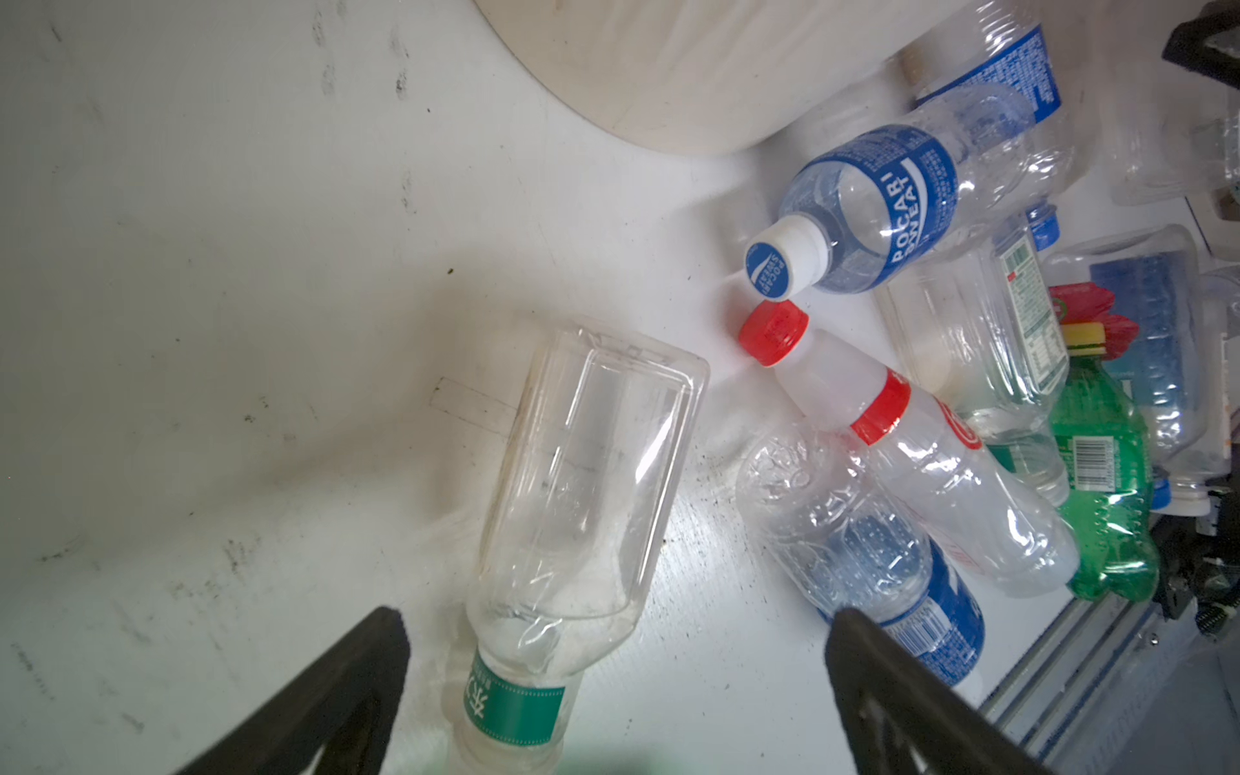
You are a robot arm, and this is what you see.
The camera sees the green bottle at (1095, 418) at a depth of 261 millimeters.
The physical width of the Pocari Sweat bottle at (914, 181) comes out to 56 millimeters.
From the lens, the Pocari Sweat bottle at (914, 181) is about 179 millimeters away.
The estimated distance from the Pocari Sweat bottle at (914, 181) to the green bottle at (1095, 418) is 209 millimeters.
